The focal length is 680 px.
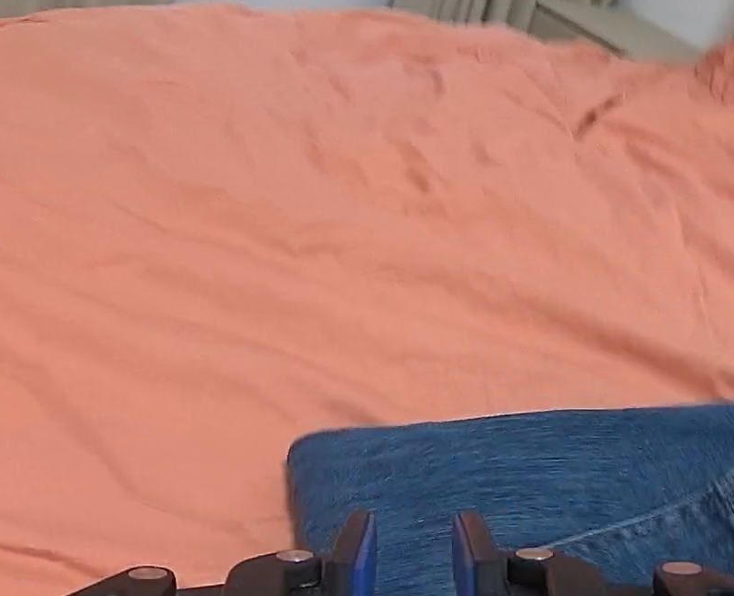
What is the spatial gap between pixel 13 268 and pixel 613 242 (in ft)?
1.258

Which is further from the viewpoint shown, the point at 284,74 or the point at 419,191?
the point at 284,74

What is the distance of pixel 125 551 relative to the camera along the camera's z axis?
227 millimetres

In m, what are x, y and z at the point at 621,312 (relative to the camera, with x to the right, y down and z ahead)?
(0.154, 0.007, 0.390)

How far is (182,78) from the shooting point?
54.0 centimetres

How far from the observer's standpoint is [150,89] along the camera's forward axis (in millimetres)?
512

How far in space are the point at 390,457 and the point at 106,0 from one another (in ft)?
3.808

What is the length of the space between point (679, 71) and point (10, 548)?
1.034 metres

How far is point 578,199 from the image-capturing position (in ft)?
1.613

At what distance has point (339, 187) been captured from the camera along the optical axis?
44.7cm

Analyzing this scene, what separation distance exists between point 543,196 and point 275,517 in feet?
1.052

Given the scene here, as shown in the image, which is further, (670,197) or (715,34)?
(715,34)

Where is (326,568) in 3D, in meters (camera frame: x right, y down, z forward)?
(-0.007, 0.043, 0.103)

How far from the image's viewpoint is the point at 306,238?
1.286 ft

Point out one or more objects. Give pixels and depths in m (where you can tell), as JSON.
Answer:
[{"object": "small nightstand", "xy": [600, 26], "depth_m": 1.397}, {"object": "orange bedsheet", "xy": [201, 265], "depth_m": 0.359}, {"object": "folded blue denim pants", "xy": [674, 511]}]

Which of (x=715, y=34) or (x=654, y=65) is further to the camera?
(x=715, y=34)

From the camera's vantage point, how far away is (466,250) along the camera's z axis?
0.408 meters

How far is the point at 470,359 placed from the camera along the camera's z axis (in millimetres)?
342
